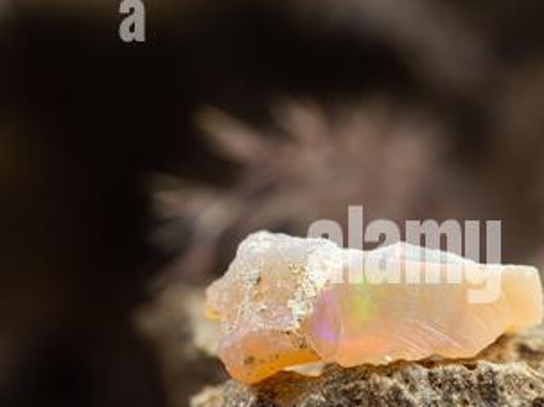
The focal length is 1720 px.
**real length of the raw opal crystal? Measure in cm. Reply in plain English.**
2.1 centimeters.

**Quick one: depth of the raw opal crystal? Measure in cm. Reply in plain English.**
Around 10.7 centimeters.

